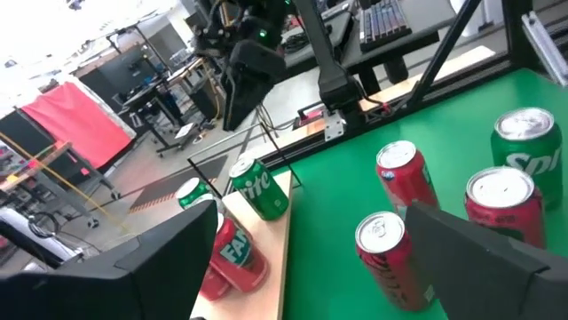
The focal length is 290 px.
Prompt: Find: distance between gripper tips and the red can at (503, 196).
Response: approx. 25.5cm

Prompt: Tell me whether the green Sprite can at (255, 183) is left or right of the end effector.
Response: left

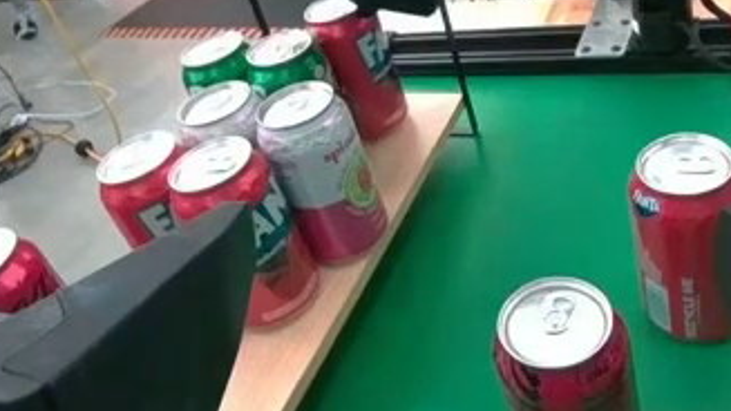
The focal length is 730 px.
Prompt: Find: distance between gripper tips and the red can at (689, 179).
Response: approx. 31.9cm

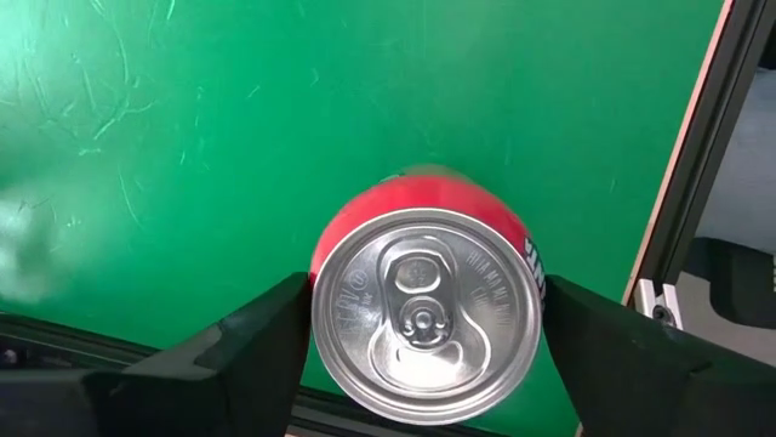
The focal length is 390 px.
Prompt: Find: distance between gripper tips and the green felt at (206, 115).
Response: approx. 16.4cm

